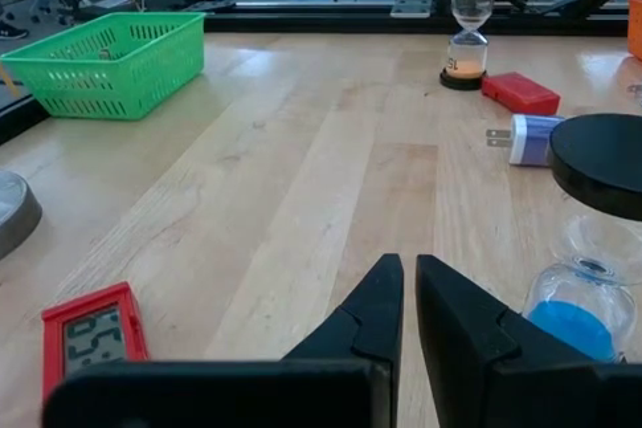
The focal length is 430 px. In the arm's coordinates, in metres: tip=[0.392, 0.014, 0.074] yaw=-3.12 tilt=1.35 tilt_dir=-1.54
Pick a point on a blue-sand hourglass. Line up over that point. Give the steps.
Blue-sand hourglass: pixel (621, 235)
Spot straight below the gripper: below the picture
Error right in the picture ~ 0.062 m
Error up in the picture ~ 0.014 m
Picture right, in the arm's axes = (cos(yaw), sin(yaw)) = (cos(-3.12), sin(-3.12)) = (-1.000, -0.022)
Picture up, in the arm's axes = (-sin(yaw), cos(yaw)) = (0.022, -1.000)
Move = error right * picture right + error up * picture up = 0.062 * (-1.000, -0.022) + 0.014 * (0.022, -1.000) = (-0.062, -0.015) m
Target = tip + move = (0.392, 0.014) + (-0.062, -0.015) = (0.330, -0.001) m
Length of the move = sqrt((-0.062)**2 + (-0.015)**2) = 0.064 m
Lined up already (within 0.02 m)? 0.064 >= 0.02, so no
